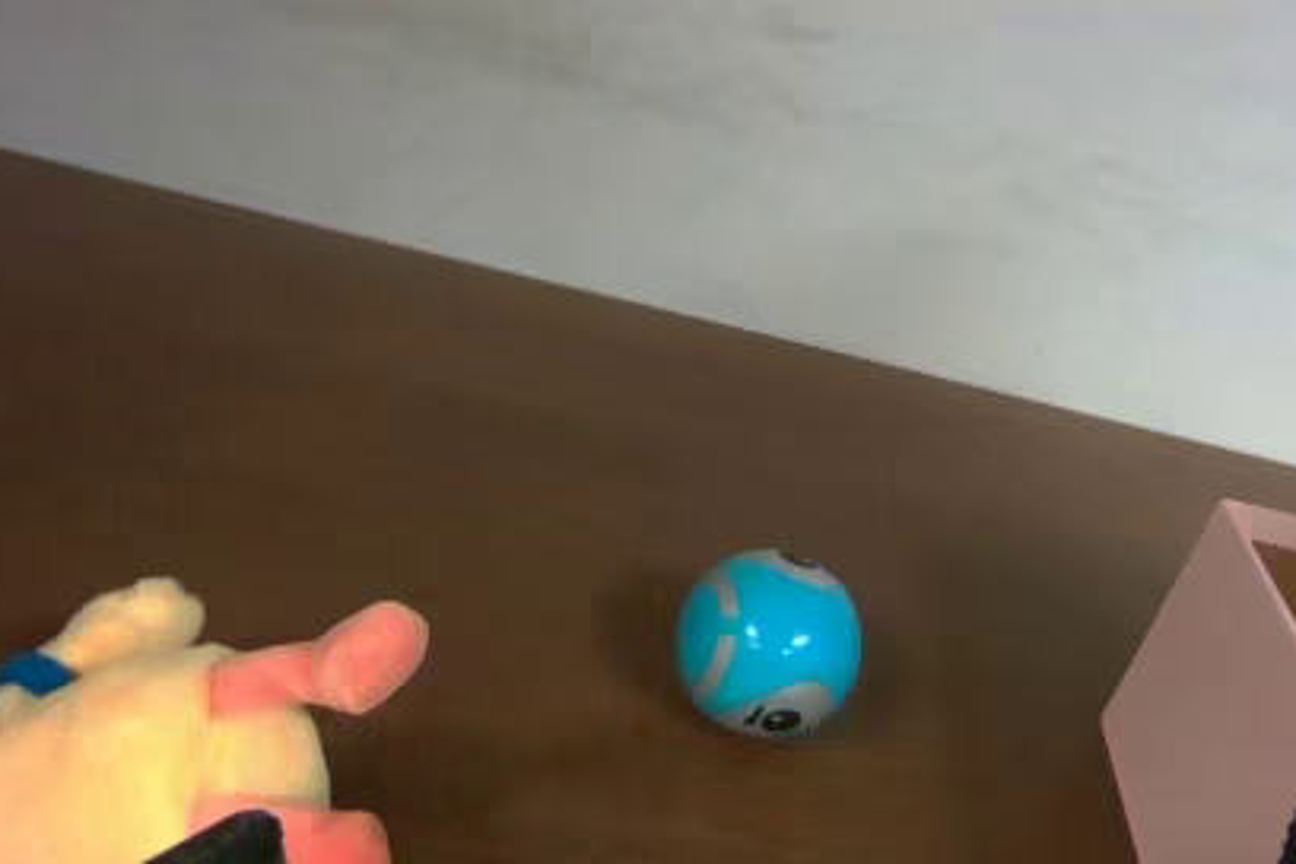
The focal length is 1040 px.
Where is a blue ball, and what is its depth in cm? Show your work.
Position in the image: (770, 643)
Opposite edges: (768, 551), (768, 735)
Apparent size = 735 - 551 = 184 px
Physical size: about 5.7 cm
Distance from the camera = focal length * physical size / apparent size = 1040 * 5.7 / 184 = 32.2 cm
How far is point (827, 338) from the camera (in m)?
0.62
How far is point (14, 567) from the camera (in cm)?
32.7
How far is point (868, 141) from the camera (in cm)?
56.2
